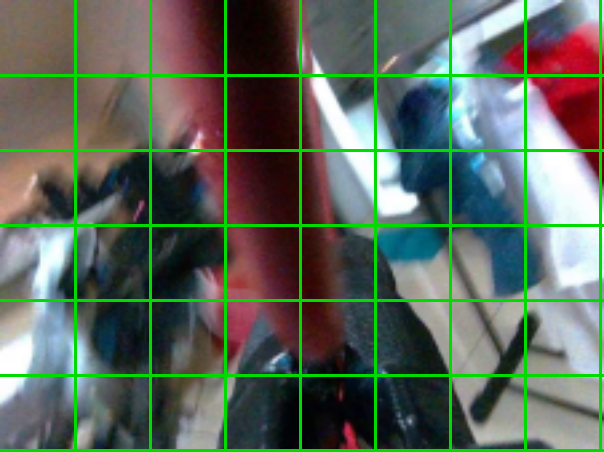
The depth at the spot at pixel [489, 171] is 638 mm.
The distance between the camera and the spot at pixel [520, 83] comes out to 544 mm.
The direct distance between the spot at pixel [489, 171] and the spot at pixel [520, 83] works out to 147 mm.
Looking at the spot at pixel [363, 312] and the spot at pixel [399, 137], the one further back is the spot at pixel [399, 137].
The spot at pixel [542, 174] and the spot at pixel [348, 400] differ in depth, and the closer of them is the spot at pixel [348, 400].
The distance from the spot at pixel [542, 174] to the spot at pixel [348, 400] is 597 mm.
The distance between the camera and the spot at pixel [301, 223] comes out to 64 mm.
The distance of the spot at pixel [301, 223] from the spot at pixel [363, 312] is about 19 mm.
